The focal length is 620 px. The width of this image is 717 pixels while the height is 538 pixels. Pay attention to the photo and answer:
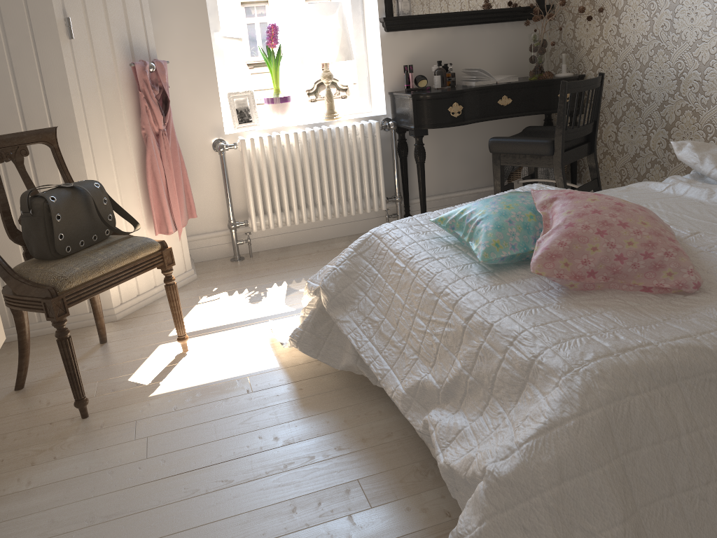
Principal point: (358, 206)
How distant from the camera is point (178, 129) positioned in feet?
10.9

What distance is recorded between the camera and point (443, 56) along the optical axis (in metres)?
3.70

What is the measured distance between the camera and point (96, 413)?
2022 millimetres

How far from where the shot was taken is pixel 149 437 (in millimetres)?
1863

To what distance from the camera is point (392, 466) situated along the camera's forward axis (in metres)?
1.63

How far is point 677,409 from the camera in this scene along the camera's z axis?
1043mm

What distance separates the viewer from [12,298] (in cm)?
203

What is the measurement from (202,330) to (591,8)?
8.89 feet

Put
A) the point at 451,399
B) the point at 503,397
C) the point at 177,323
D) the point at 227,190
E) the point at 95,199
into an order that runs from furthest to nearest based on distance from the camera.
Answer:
the point at 227,190 > the point at 177,323 > the point at 95,199 > the point at 451,399 > the point at 503,397

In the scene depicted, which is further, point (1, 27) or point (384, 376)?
point (1, 27)

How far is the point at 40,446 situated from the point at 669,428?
68.5 inches

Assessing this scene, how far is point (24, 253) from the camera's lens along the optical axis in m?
2.23

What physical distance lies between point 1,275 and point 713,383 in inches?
79.5

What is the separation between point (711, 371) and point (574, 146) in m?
2.14

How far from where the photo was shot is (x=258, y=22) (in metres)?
3.58

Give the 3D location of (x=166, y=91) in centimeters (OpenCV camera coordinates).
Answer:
(-92, -55, 295)

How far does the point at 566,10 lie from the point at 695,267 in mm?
2402

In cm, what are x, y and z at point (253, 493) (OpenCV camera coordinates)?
(-27, 73, 158)

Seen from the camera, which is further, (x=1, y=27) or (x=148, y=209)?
(x=148, y=209)

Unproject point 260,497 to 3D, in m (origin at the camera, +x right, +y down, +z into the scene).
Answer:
(-0.25, 0.74, 1.56)

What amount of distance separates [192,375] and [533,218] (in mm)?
1344

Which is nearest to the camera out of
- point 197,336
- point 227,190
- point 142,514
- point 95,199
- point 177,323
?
point 142,514

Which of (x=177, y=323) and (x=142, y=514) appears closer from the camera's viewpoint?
(x=142, y=514)
